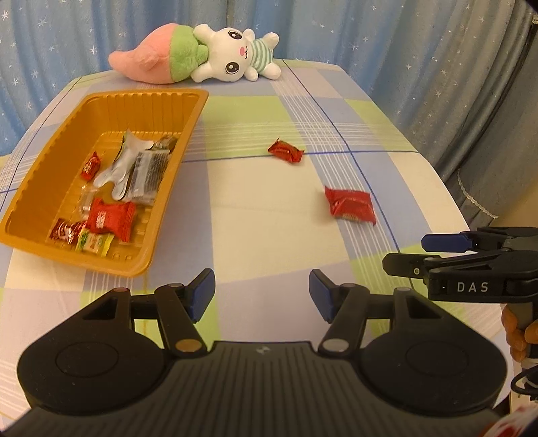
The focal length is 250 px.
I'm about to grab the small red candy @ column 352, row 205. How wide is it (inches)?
Roughly 1.4 in.
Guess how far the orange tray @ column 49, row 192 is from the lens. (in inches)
It's 9.3 in away.
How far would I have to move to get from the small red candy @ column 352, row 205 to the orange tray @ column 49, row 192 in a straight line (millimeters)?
Straight line: 381 mm.
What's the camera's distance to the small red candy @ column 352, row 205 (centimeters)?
The small red candy @ column 352, row 205 sits about 27.3 cm away.
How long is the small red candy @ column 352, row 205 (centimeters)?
Maybe 5.5 cm.
